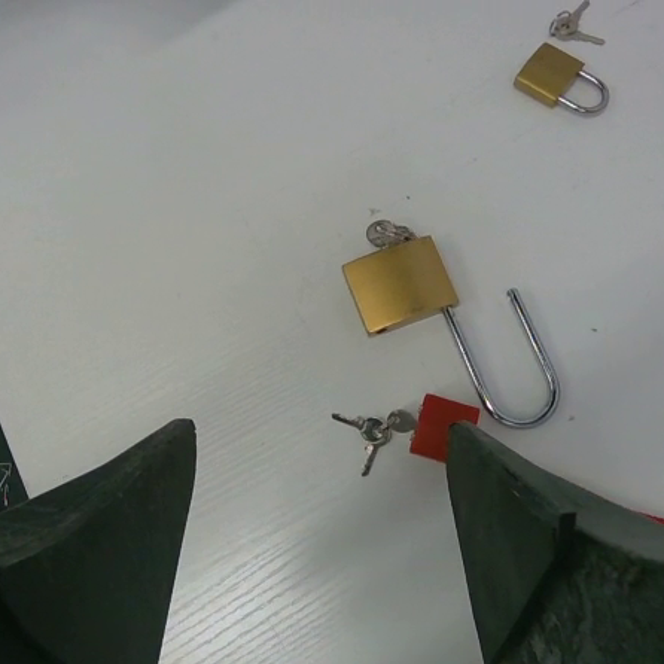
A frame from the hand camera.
From the hand's current position, the small brass padlock at (550, 70) is to the right.
In the gripper's forward direction, the gap from the tips to the small brass padlock at (550, 70) measures 30.8 centimetres.
